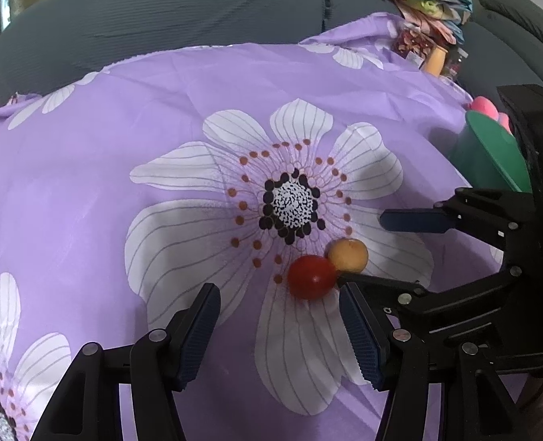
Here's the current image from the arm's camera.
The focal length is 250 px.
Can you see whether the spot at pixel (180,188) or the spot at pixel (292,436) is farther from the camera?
The spot at pixel (180,188)
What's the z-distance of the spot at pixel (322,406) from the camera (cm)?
10.2 centimetres
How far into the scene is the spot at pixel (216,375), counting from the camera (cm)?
9.5 centimetres
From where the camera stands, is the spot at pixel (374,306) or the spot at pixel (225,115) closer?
The spot at pixel (374,306)
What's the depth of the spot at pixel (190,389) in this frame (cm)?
8.9 centimetres
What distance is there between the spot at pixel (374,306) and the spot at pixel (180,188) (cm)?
12.5 centimetres
